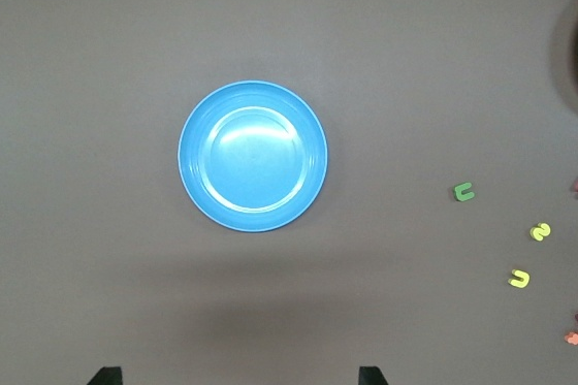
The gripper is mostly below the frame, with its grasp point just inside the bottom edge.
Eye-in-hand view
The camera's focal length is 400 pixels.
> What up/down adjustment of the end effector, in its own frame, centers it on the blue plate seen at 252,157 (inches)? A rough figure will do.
You'd move 5 in up.
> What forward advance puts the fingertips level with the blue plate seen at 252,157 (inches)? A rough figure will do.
The blue plate seen at 252,157 is 16 in ahead.
